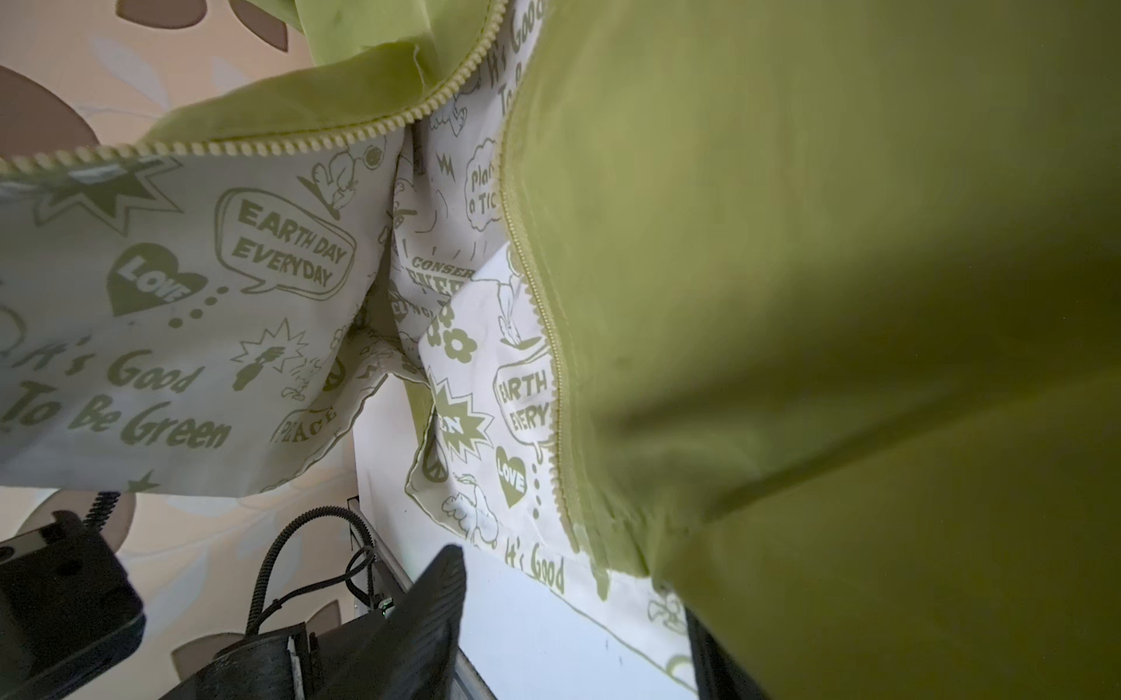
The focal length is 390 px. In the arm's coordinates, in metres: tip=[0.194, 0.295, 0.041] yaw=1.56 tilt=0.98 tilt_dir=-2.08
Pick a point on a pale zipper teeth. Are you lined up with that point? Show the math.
Pale zipper teeth: at (301, 142)
Spot straight below the gripper: (644, 528)
Offset right in the image ≈ -0.092 m
Offset up in the image ≈ 0.113 m
Image right, in the arm's axes = (cos(yaw), sin(yaw)) = (cos(1.56), sin(1.56)) = (0.011, 1.000)
Image up, in the arm's axes = (-sin(yaw), cos(yaw)) = (-1.000, 0.011)
Move = offset right · image right + offset up · image up = -0.092 · (0.011, 1.000) + 0.113 · (-1.000, 0.011) = (-0.114, -0.091) m
Target = tip + move = (0.194, 0.295) + (-0.114, -0.091) = (0.080, 0.204) m
Length of the move = √((-0.114)² + (-0.091)²) = 0.146 m
Lined up (within 0.02 m)? 0.146 ≥ 0.02, so no
